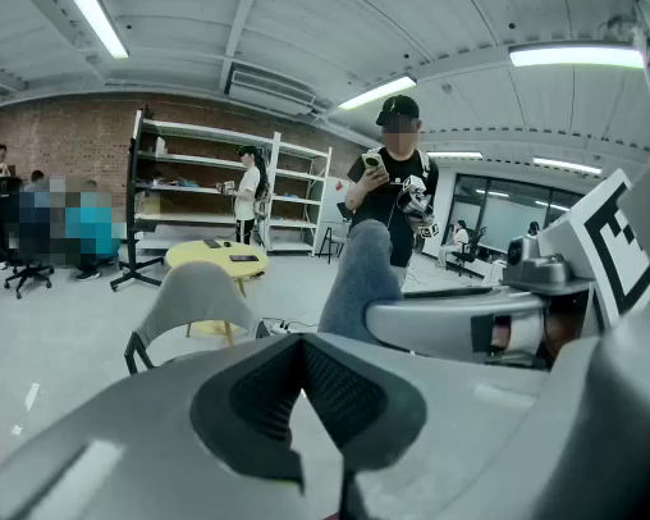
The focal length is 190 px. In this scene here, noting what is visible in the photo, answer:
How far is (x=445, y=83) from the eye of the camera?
1.630 metres

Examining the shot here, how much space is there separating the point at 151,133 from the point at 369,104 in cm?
311.6

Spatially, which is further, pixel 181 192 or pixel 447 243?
pixel 447 243

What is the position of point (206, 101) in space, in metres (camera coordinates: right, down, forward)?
(-1.787, -2.458, 2.056)

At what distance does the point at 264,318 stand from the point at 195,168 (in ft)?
8.322

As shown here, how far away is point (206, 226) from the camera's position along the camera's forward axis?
2781 mm

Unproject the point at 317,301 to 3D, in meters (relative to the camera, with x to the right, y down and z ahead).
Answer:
(-0.071, 0.453, 2.088)

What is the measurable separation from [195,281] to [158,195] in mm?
2234

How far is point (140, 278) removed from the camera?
4.678 feet

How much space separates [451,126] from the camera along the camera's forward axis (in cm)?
265.6

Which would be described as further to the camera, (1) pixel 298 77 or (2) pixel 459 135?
(2) pixel 459 135

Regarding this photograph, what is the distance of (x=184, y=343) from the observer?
1.115 metres

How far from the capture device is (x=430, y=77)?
1370mm

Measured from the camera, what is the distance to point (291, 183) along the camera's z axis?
3.286 meters

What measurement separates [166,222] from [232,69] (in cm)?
251.1

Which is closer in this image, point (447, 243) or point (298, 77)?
point (298, 77)

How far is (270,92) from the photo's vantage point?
2.077 metres

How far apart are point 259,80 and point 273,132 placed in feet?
3.252

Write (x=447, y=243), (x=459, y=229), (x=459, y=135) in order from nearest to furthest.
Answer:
(x=459, y=135) → (x=459, y=229) → (x=447, y=243)

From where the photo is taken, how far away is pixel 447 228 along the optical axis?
15.573 ft

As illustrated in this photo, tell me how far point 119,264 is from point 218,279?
6.803ft

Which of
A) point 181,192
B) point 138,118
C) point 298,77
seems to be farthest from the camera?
point 181,192

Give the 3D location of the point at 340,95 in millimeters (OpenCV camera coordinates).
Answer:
(336, -2563, 2422)
